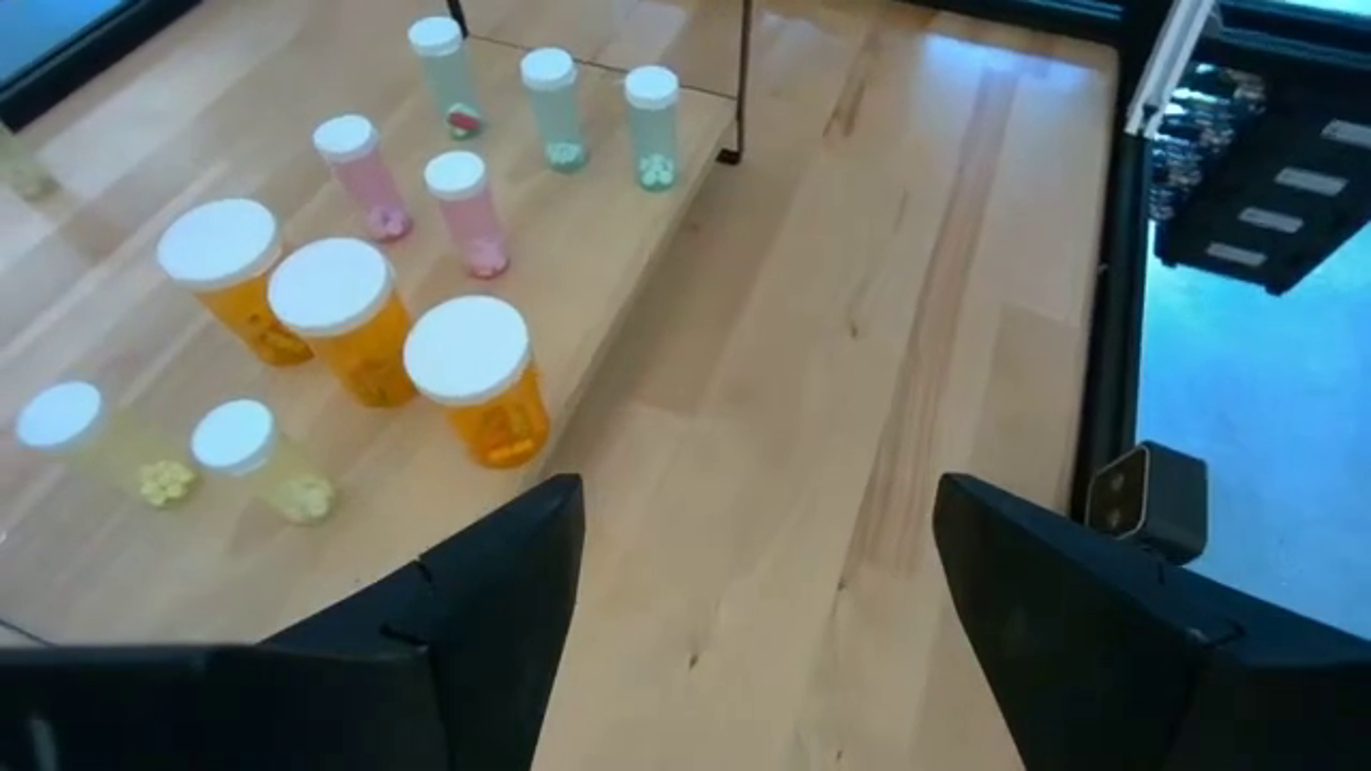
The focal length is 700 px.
### teleop here, will the pale yellow bottle @ x=69, y=427 fit between the pads at 12 mm open? (yes/no)
no

### Distance of the small pink bottle @ x=455, y=172 relative to the pale yellow bottle @ x=69, y=427? Report lengths in mm. Roughly is fine. Number only.
173

### So how far away from us is the pale yellow bottle @ x=69, y=427 in this picture? Report lengths in mm. Roughly is fine. Number only.
241

